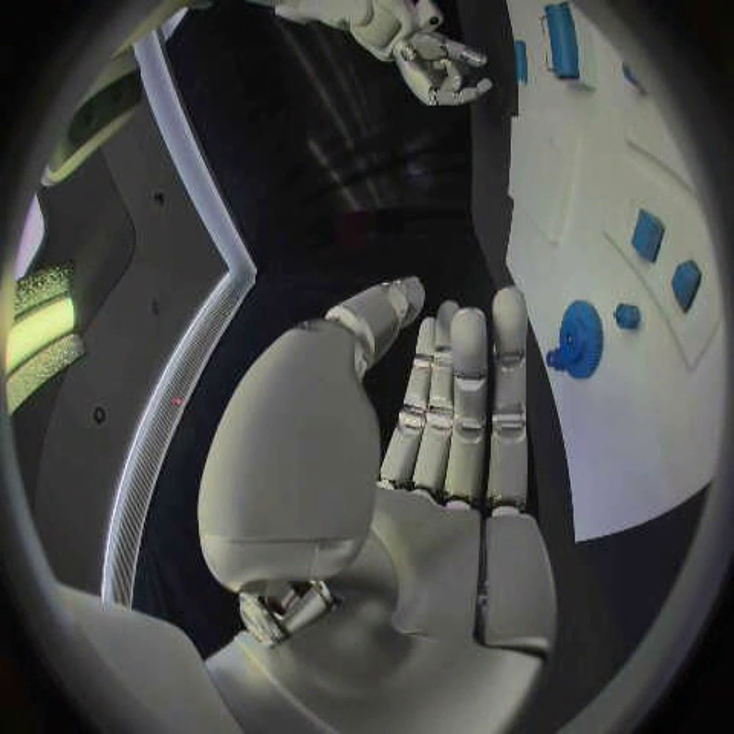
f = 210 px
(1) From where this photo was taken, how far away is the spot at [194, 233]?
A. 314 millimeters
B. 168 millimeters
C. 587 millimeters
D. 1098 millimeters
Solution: D
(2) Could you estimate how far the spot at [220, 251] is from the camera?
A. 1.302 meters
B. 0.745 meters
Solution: A
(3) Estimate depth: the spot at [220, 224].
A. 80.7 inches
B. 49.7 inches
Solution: B
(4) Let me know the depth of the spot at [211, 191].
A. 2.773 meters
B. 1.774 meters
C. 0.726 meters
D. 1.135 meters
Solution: D
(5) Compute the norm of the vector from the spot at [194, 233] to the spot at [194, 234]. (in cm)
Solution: 1.0 centimeters.
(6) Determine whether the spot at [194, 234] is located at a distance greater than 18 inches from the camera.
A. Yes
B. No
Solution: A
